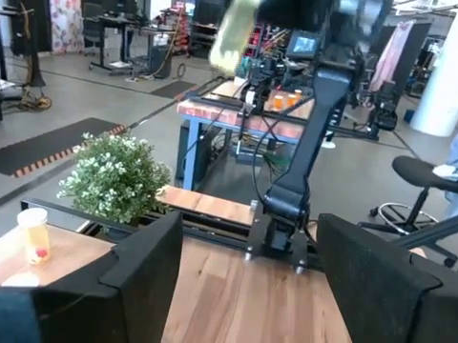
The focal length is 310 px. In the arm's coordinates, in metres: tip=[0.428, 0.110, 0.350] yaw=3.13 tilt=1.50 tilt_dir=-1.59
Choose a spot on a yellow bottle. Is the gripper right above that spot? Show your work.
Yellow bottle: pixel (31, 218)
Spot straight below the gripper: below the image
Error right in the image ≈ -0.206 m
Error up in the image ≈ 0.193 m
Image right, in the arm's axes = (cos(yaw), sin(yaw)) = (cos(3.13), sin(3.13)) = (-1.000, 0.012)
Image up, in the arm's axes = (-sin(yaw), cos(yaw)) = (-0.012, -1.000)
Move = error right * image right + error up * image up = -0.206 * (-1.000, 0.012) + 0.193 * (-0.012, -1.000) = (0.204, -0.195) m
Target = tip + move = (0.428, 0.110) + (0.204, -0.195) = (0.632, -0.085) m
Distance to move = sqrt(0.204^2 + (-0.195)^2) = 0.282 m
Lined up (within 0.02 m)? 0.282 >= 0.02, so no
